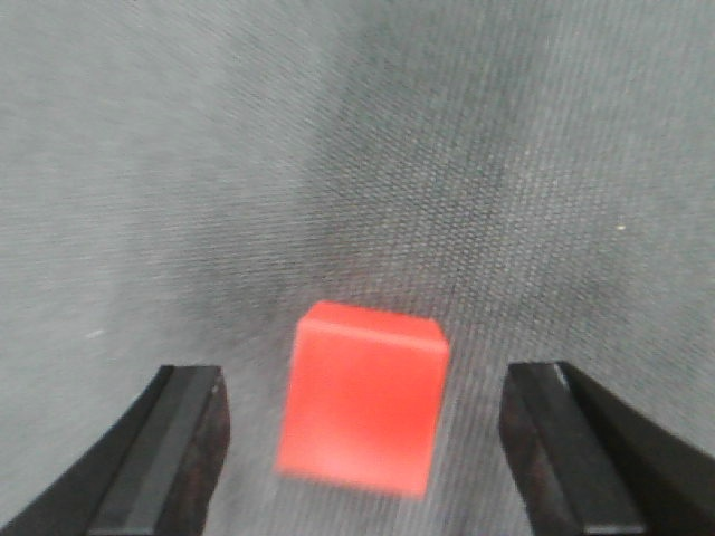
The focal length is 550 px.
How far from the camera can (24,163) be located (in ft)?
0.540

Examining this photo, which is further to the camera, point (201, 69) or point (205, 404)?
point (201, 69)

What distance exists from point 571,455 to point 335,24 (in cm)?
12.9

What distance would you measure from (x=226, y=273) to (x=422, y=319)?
59 millimetres

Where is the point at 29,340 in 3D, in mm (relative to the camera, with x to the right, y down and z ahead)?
(-97, 27, 167)

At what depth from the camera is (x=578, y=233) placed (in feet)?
0.522

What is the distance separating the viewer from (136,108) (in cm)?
16.3

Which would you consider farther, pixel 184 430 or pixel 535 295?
pixel 535 295

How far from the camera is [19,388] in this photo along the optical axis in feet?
0.549

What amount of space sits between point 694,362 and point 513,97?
9.1 cm

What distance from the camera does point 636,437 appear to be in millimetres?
81

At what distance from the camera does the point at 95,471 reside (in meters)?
0.081

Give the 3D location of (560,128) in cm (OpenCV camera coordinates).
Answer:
(5.8, -3.5, 15.8)

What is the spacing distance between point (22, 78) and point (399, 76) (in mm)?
110

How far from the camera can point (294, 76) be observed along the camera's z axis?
0.161 metres

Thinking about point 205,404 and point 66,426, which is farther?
point 66,426

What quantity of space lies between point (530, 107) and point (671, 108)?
0.128ft

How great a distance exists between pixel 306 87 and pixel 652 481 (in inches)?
5.07

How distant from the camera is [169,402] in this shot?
97 mm

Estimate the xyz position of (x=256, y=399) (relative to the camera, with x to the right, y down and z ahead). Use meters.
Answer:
(-0.030, 0.044, 0.164)

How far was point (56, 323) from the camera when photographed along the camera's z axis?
0.166 meters
